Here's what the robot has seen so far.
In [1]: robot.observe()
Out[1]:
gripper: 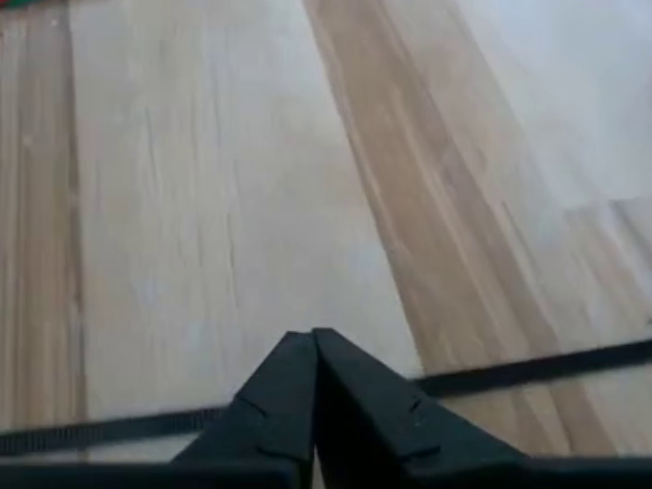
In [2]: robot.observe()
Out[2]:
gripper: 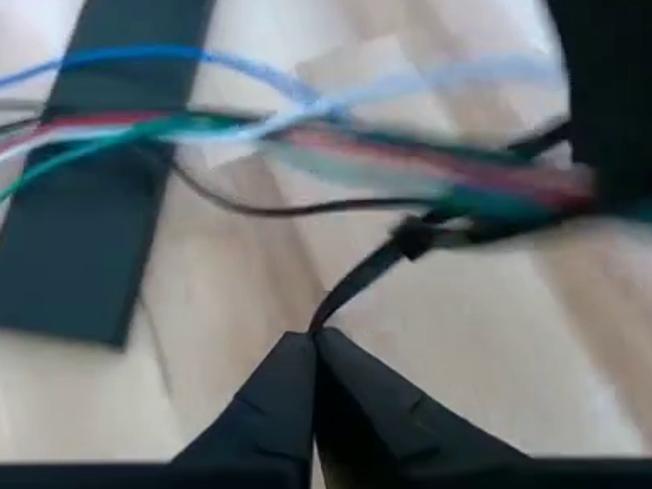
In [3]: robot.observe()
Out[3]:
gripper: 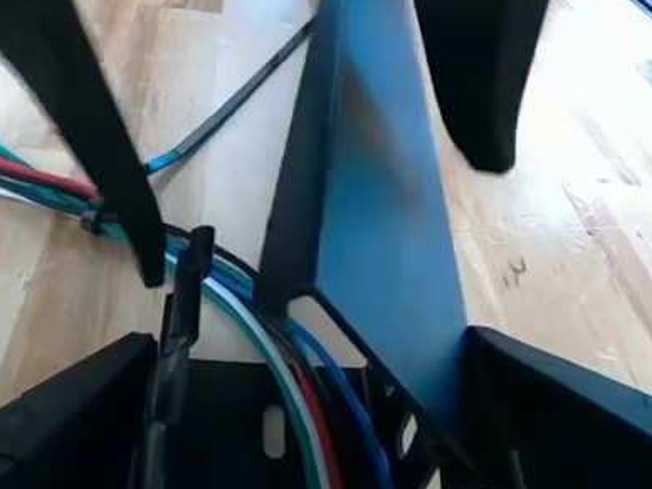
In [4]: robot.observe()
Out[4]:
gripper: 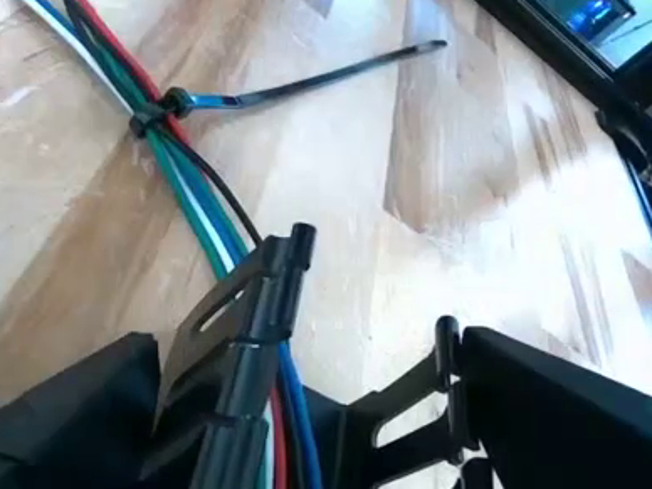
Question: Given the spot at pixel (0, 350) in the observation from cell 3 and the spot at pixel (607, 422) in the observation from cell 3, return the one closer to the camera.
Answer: spot at pixel (607, 422) in the observation from cell 3

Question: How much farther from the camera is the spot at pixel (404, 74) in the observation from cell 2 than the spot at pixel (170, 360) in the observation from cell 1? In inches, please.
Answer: 4.0

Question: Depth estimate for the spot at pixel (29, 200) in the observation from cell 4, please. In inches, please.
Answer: 4.7

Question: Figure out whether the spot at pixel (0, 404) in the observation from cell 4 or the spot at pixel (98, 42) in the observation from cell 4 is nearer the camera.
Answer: spot at pixel (0, 404) in the observation from cell 4

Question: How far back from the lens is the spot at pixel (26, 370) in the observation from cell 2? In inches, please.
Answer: 6.3

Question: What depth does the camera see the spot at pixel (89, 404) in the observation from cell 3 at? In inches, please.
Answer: 2.8

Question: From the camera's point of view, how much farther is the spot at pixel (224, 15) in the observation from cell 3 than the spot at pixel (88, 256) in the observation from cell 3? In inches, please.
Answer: 5.0

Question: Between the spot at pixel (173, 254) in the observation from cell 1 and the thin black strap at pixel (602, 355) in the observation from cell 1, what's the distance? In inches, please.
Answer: 3.8

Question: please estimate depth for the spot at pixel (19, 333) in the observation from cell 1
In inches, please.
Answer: 4.4

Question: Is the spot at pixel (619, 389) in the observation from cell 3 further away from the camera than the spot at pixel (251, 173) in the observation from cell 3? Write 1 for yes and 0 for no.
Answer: 0

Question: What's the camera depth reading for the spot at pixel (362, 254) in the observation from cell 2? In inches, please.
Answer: 7.2

